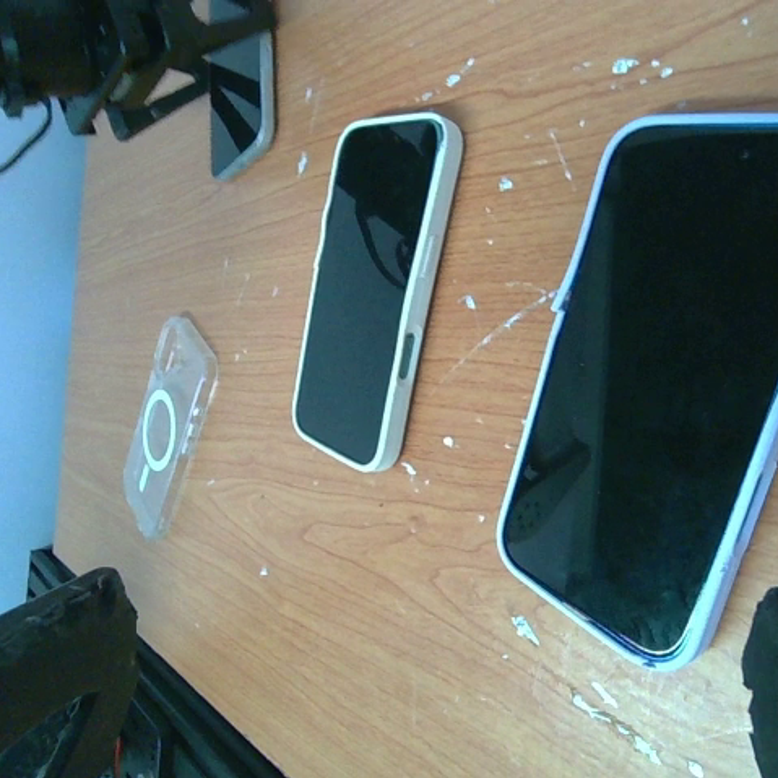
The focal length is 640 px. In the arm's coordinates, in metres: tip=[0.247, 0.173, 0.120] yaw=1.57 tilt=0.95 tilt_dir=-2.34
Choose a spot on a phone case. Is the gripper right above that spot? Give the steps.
Phone case: pixel (747, 507)
Where the gripper would land: (720, 541)
Gap right in the picture ≈ 0.007 m
Gap up in the picture ≈ 0.009 m
Picture right, in the arm's axes = (cos(yaw), sin(yaw)) = (cos(1.57), sin(1.57)) = (0.001, 1.000)
Picture up, in the arm's axes = (-sin(yaw), cos(yaw)) = (-1.000, 0.001)
Move = gap right × picture right + gap up × picture up = 0.007 × (0.001, 1.000) + 0.009 × (-1.000, 0.001) = (-0.009, 0.007) m
Target = tip + move = (0.247, 0.173) + (-0.009, 0.007) = (0.238, 0.180) m
Length of the move = √((-0.009)² + 0.007²) = 0.011 m
Lined up (within 0.02 m)? 0.011 < 0.02, so yes
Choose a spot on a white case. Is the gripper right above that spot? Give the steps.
White case: pixel (447, 161)
Where the gripper would land: (720, 541)
Gap right in the picture ≈ -0.098 m
Gap up in the picture ≈ 0.139 m
Picture right, in the arm's axes = (cos(yaw), sin(yaw)) = (cos(1.57), sin(1.57)) = (0.001, 1.000)
Picture up, in the arm's axes = (-sin(yaw), cos(yaw)) = (-1.000, 0.001)
Move = gap right × picture right + gap up × picture up = -0.098 × (0.001, 1.000) + 0.139 × (-1.000, 0.001) = (-0.139, -0.098) m
Target = tip + move = (0.247, 0.173) + (-0.139, -0.098) = (0.108, 0.075) m
Length of the move = √((-0.139)² + (-0.098)²) = 0.170 m
Lined up (within 0.02 m)? 0.170 ≥ 0.02, so no
